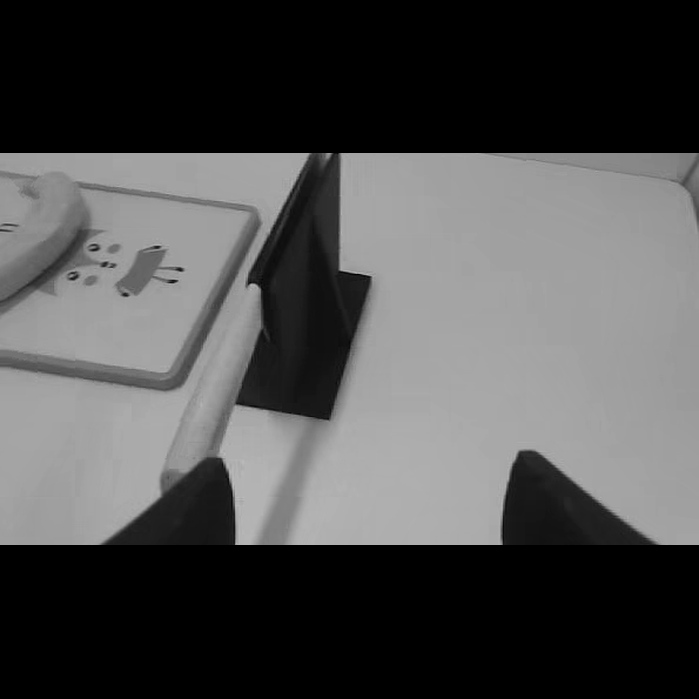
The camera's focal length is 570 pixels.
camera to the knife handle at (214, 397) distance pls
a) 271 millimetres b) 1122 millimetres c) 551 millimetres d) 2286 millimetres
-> a
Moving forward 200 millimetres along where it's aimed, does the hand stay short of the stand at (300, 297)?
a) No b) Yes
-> b
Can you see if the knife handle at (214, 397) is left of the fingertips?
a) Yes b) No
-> a
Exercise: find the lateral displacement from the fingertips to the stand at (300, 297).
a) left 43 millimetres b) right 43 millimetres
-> a
